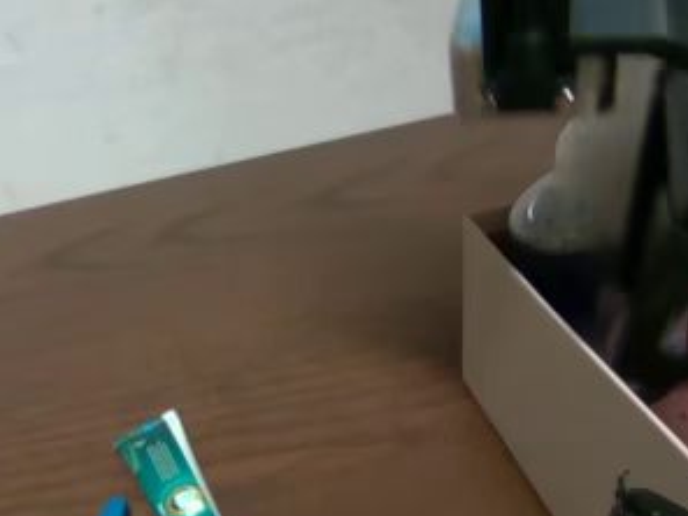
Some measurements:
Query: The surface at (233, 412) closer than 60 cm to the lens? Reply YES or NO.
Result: YES
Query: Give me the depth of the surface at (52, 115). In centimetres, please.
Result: Its depth is about 55.6 cm.
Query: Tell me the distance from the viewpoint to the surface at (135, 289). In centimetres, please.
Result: Somewhere near 47.0 cm.
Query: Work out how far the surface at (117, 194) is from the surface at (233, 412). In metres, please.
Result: Around 0.291 m, point to point.
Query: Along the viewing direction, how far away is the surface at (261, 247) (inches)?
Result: Roughly 19.8 in.
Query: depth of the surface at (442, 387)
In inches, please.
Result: The surface at (442, 387) sits about 14.7 in away.
